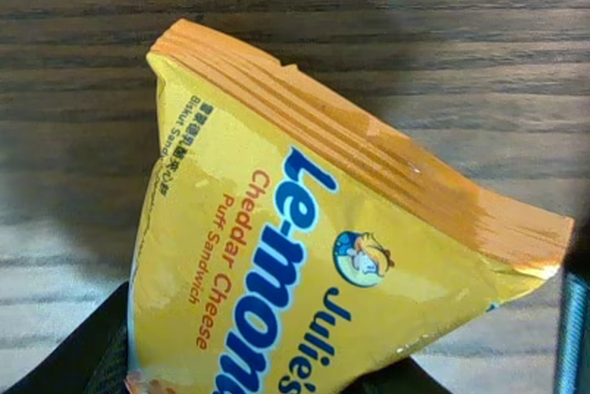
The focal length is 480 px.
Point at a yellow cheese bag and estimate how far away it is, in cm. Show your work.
Pixel: (328, 249)
Edge pixels: (143, 209), (565, 243)
Span in the image = sqrt((565 - 143)**2 + (243 - 209)**2) = 423 px
True span ~ 5.9 cm
Depth = focal length * true span / span in the image = 480 * 5.9 / 423 = 6.7 cm
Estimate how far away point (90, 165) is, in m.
0.098
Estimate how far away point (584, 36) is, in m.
0.094
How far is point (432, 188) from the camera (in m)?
0.066
